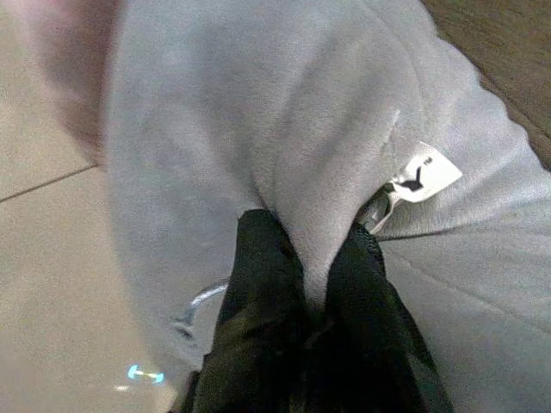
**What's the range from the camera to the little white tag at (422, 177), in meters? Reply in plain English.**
Looks like 0.094 m.

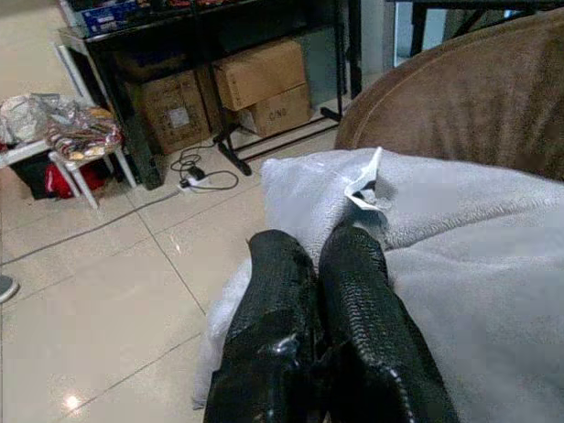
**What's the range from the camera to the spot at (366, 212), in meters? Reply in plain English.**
Looks like 0.105 m.

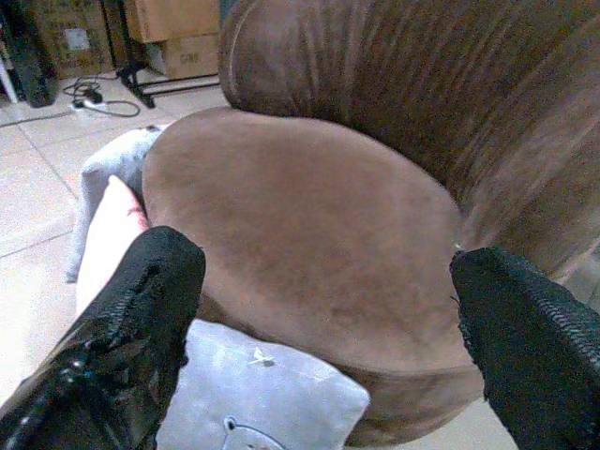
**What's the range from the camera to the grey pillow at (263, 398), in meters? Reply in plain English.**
Looks like 0.357 m.

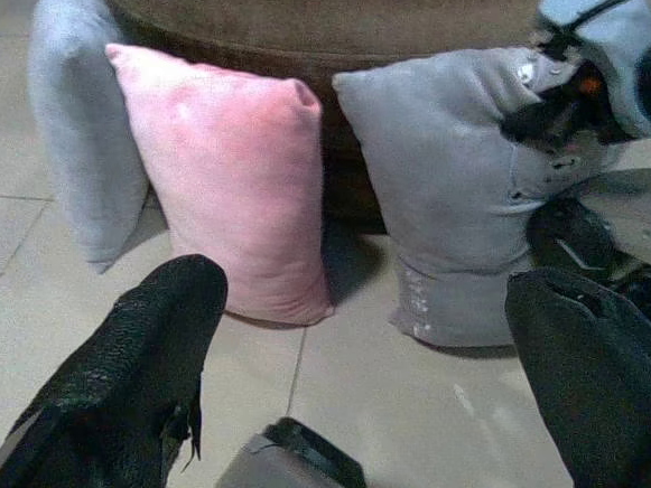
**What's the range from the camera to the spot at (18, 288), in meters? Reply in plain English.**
Looks like 0.747 m.

